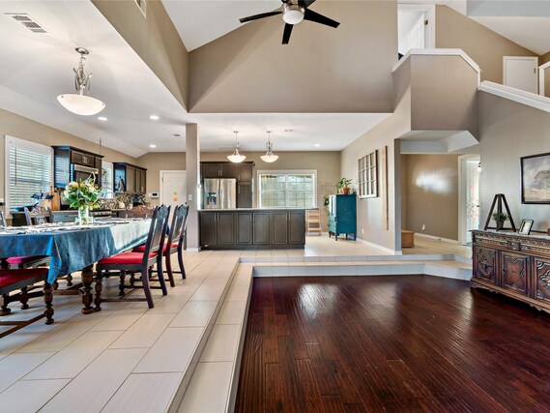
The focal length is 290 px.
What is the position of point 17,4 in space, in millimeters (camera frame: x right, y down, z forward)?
(-2101, -1652, 2382)

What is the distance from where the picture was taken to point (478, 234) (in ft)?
12.9

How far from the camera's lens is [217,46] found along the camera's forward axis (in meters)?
5.05

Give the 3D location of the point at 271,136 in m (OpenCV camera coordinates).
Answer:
(-0.09, -1.69, 7.00)

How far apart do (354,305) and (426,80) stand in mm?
3707

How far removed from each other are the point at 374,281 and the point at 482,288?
1.40 m

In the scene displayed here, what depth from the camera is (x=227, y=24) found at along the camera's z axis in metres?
4.76

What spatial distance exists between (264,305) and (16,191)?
4483 mm

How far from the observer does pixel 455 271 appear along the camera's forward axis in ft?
14.8

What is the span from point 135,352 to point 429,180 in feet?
25.2

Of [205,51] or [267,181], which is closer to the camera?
[205,51]

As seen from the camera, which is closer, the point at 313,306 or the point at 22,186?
the point at 313,306

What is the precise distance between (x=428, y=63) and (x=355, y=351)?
4.53m

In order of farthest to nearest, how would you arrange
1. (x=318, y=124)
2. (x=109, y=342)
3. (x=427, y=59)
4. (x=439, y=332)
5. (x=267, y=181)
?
(x=267, y=181)
(x=318, y=124)
(x=427, y=59)
(x=439, y=332)
(x=109, y=342)

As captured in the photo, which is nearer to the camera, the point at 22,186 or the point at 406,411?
the point at 406,411

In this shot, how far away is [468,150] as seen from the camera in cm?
522

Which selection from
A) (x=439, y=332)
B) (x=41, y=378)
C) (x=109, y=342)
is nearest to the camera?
(x=41, y=378)

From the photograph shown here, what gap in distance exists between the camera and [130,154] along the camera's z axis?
852 centimetres

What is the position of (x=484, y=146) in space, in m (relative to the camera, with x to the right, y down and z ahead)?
(3.32, -0.95, 4.51)

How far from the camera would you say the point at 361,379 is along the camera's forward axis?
191 cm

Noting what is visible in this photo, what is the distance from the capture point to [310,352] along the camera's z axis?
7.45 ft

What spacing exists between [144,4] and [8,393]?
3.77 meters

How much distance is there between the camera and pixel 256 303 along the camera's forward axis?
3.46 metres
